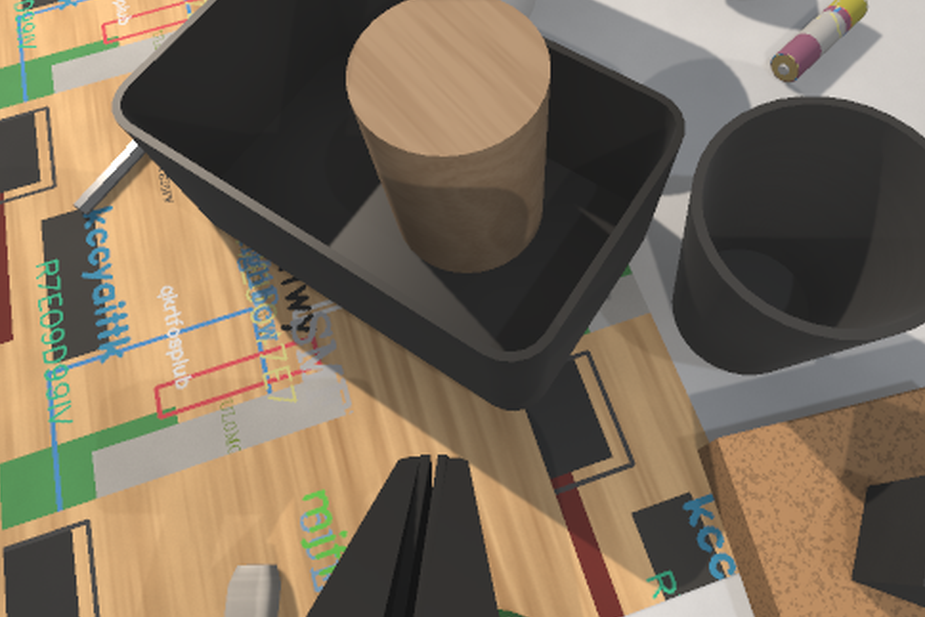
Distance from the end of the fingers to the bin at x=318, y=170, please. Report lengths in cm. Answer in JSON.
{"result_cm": 20.2}
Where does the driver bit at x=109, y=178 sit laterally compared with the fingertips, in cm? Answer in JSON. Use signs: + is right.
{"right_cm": -15.7}
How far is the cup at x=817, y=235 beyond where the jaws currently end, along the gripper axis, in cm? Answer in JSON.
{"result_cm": 13.7}
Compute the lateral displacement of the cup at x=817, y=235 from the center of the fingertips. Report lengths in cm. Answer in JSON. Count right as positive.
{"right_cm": 12.2}
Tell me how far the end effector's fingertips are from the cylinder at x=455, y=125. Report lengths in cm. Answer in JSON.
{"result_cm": 11.2}
